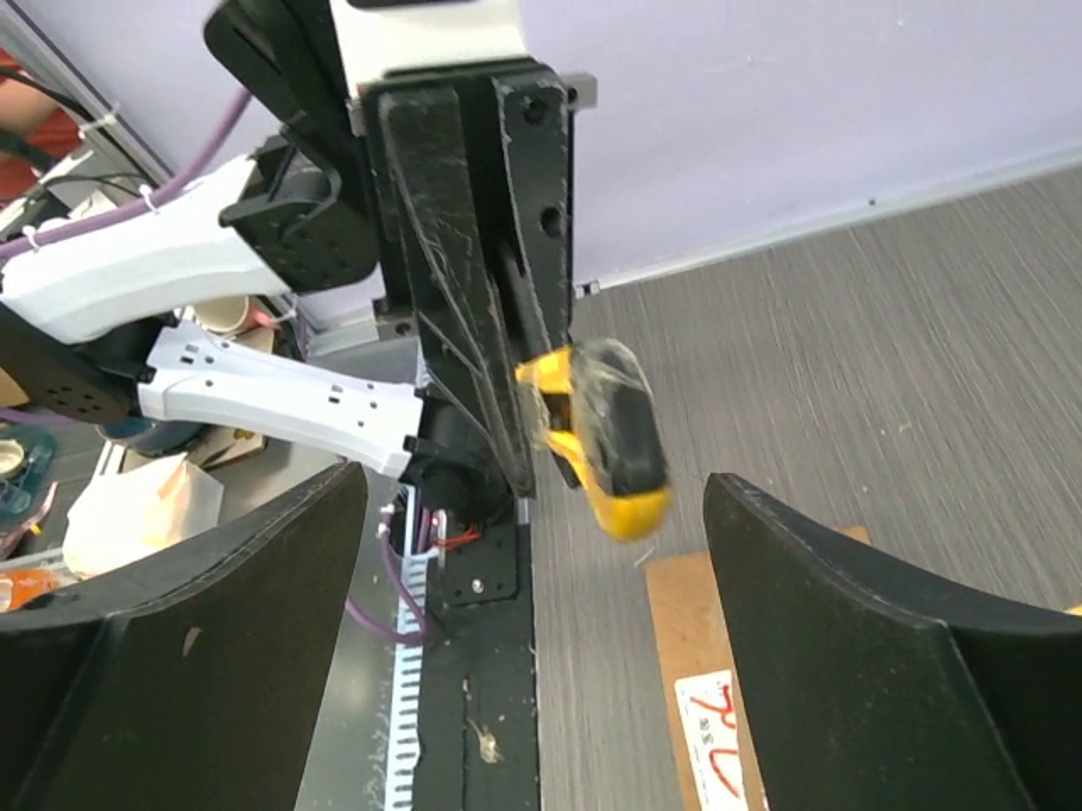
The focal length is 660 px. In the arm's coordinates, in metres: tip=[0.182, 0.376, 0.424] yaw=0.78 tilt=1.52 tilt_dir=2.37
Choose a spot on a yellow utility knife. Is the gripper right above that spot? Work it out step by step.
Yellow utility knife: at (587, 401)
Going straight down, the gripper lands at: (691, 738)
Error right in the picture: about 0.023 m (as if seen from straight overhead; perspective puts the point's pixel left of the landing spot)
Error up in the picture: about -0.011 m (as if seen from straight overhead; perspective puts the point's pixel above the landing spot)
Picture right, in the arm's axes = (cos(yaw), sin(yaw)) = (cos(0.78), sin(0.78)) = (0.711, 0.703)
Picture up, in the arm's axes = (-sin(yaw), cos(yaw)) = (-0.703, 0.711)
Move = error right * picture right + error up * picture up = 0.023 * (0.711, 0.703) + (-0.011) * (-0.703, 0.711) = (0.024, 0.008) m
New position = tip + move = (0.182, 0.376) + (0.024, 0.008) = (0.206, 0.384) m
Distance to move = sqrt(0.024^2 + 0.008^2) = 0.025 m
Lined up (within 0.02 m)? 0.025 >= 0.02, so no
